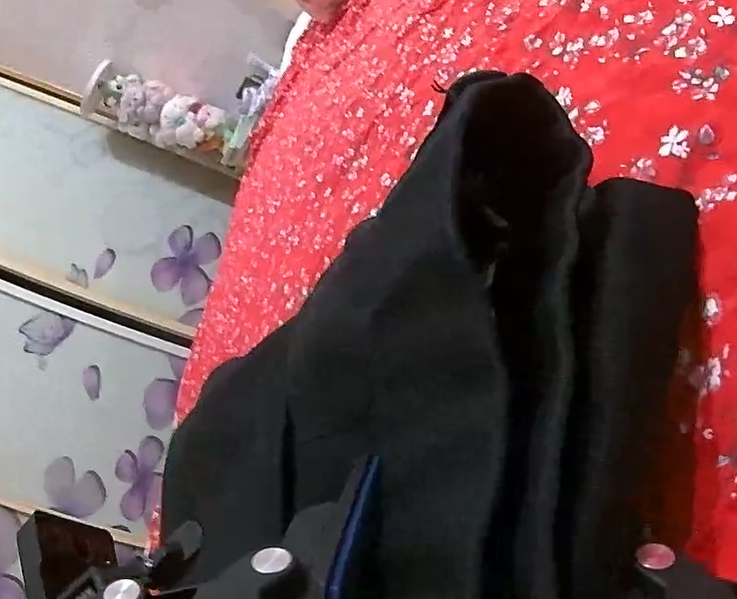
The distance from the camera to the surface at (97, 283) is 185.1 centimetres.
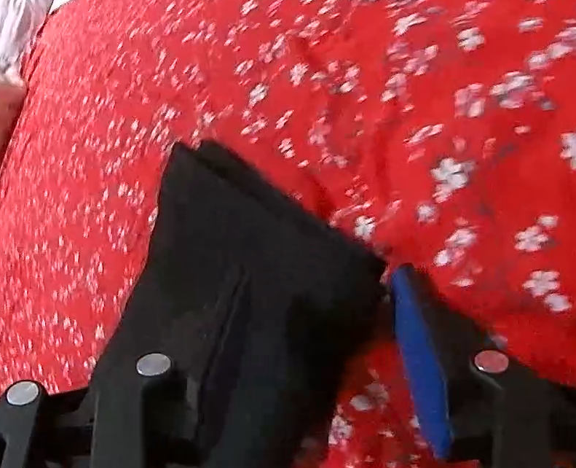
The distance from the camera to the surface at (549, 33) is 9.8 centimetres.
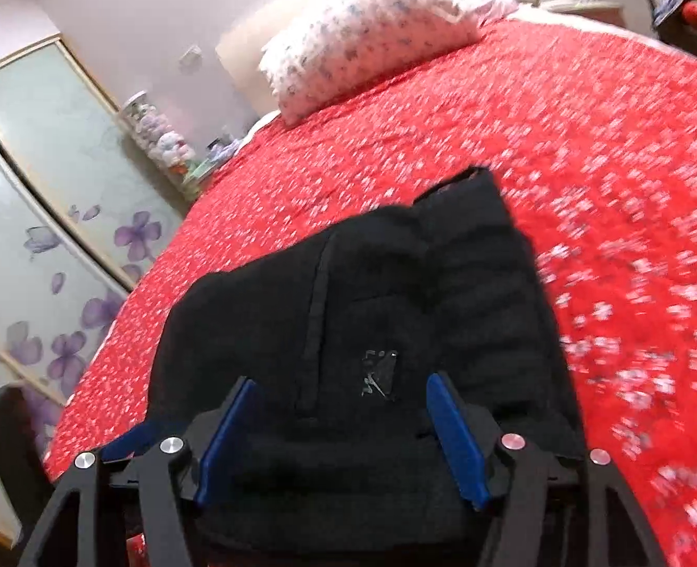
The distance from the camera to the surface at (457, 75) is 54.4 centimetres.
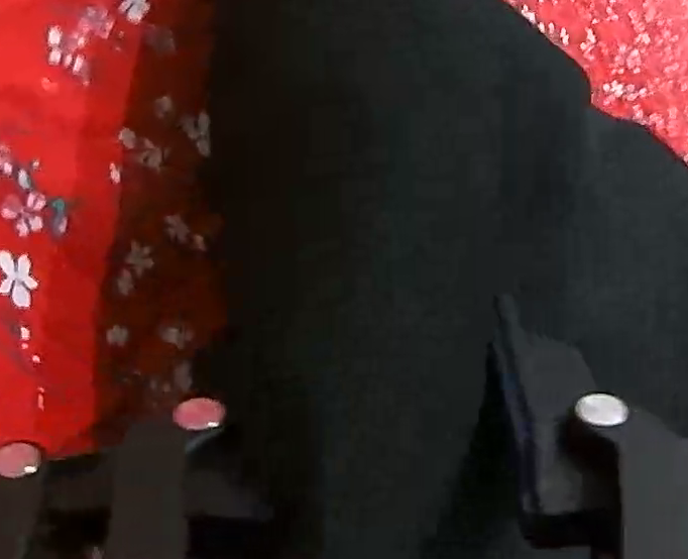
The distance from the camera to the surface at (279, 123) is 12.1 centimetres.
